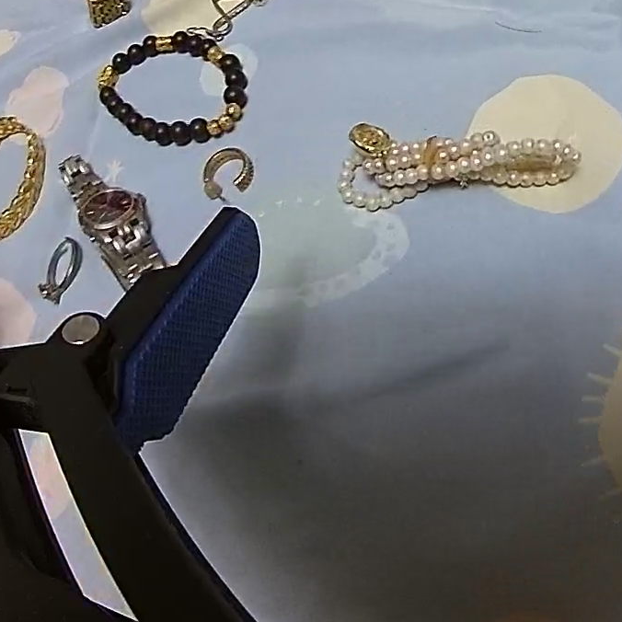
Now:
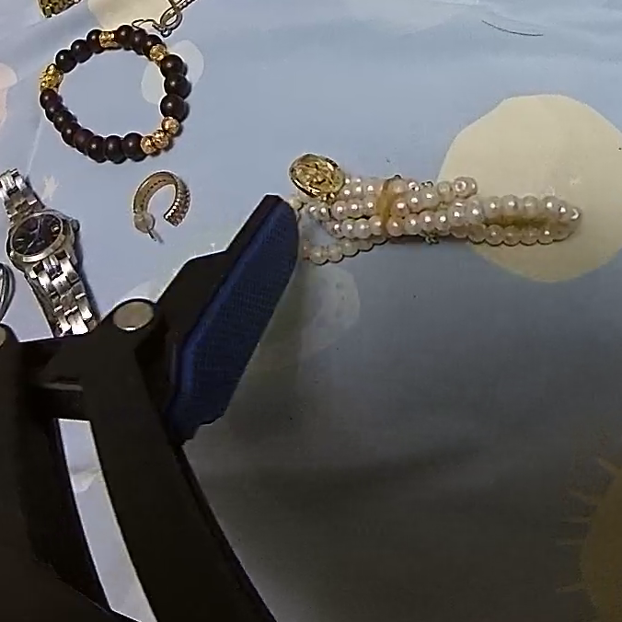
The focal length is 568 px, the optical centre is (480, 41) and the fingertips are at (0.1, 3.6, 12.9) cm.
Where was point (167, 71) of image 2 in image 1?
[226, 67]
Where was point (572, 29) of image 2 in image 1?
[566, 27]
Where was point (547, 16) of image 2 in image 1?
[546, 18]
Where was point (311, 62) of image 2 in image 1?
[355, 56]
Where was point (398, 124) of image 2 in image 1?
[432, 100]
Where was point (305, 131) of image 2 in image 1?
[354, 107]
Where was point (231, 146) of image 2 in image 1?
[291, 124]
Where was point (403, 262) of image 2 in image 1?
[441, 203]
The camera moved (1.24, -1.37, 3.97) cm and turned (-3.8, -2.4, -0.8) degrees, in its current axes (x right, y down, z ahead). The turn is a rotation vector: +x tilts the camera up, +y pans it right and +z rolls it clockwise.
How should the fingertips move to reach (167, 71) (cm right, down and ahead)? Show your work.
In image 1: (226, 67)
Lens distortion: too large to triangulate
Estimated depth: about 15.6 cm
Right of the camera: about -9.7 cm
Down from the camera: about 0.9 cm
From the fingertips = (right, down, depth) - fingertips = (-9.7, 0.9, 15.6) - (0.1, 3.6, 12.9) = (-9.8, -2.7, 2.7) cm
Between the fingers? no
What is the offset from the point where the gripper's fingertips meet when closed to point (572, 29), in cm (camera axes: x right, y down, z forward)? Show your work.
In image 1: (566, 27)
Lens distortion: small
Corrected for the turn = (566, 27) rotated by (3.8, 2.4, 0.8) degrees = (591, -10)
Disparity in y = -10 - 29 = -39 px
Pixels from centre = -10 - 41 = -51 px
Depth = (focal length * move down - pixels from centre * move ahead) / disparity = (568 * (-1.37) - (-51) * 3.97) / (-39) = (-778.16 - (-202.47)) / (-39) = -575.69 / (-39) = 14.8 cm
Right of the camera = (x - centre x) * depth / focal length = (572 - 480) * 14.8 / 568 = 2.4 cm
Down from the camera = (y - centre y) * depth / focal length = (29 - 41) * 14.8 / 568 = -0.3 cm
From the fingertips = (right, down, depth) - fingertips = (2.4, -0.3, 14.8) - (0.1, 3.6, 12.9) = (2.3, -3.9, 1.9) cm
Between the fingers? no
